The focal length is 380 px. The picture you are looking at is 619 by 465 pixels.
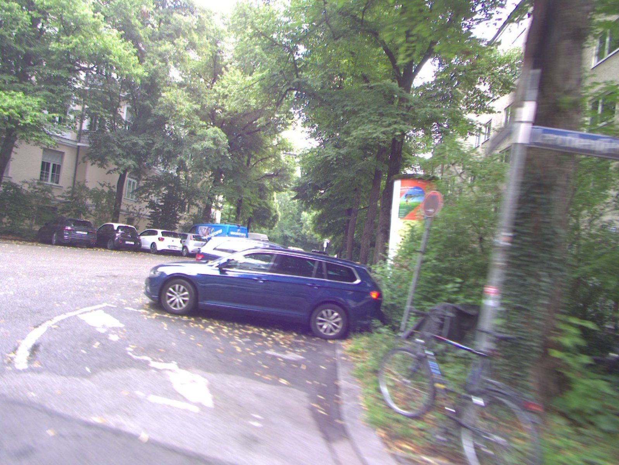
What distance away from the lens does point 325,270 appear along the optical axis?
7.00 meters

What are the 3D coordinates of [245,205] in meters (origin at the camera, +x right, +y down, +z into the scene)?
(-7.60, -2.97, 44.65)

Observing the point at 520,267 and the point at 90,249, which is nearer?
the point at 520,267

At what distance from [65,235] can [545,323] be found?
1927cm

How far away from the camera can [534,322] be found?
375cm

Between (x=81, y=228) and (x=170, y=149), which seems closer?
(x=81, y=228)

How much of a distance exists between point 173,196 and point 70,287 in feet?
59.4

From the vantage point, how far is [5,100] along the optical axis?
13.9m

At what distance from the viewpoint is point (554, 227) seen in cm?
383

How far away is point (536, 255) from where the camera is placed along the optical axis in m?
3.84

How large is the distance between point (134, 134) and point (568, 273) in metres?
22.9

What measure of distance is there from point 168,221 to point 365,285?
2305 centimetres

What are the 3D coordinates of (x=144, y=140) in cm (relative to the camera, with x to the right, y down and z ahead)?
(-928, -497, 2106)

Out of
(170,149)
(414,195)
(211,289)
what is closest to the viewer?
(211,289)

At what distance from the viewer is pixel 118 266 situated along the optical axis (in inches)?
489

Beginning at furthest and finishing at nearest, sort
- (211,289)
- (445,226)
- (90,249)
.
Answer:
(90,249) → (445,226) → (211,289)

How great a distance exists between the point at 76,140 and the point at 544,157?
100ft

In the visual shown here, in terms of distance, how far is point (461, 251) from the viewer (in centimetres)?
706

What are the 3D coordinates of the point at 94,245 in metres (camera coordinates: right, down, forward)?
(-10.89, 0.60, 18.71)

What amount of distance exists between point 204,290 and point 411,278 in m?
3.96

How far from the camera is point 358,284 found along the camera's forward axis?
7009 mm

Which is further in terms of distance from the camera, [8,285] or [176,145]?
[176,145]

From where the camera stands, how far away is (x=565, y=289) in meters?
3.91
